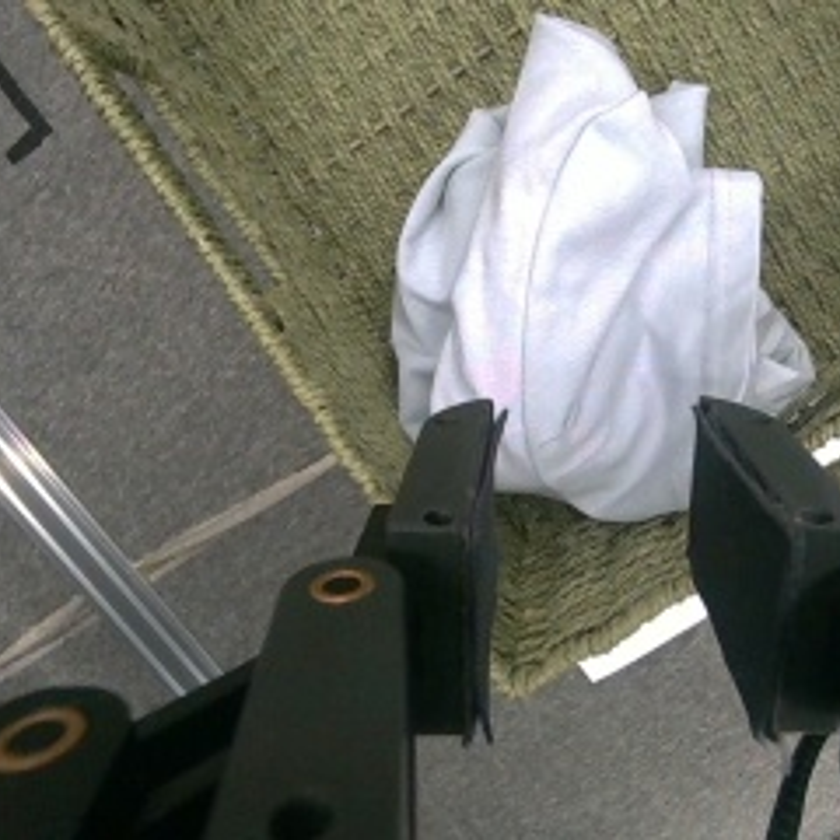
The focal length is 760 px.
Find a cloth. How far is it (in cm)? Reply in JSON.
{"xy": [593, 260], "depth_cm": 25.0}
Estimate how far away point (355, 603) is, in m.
0.07
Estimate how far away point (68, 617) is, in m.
1.10
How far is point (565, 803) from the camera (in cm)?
120.6
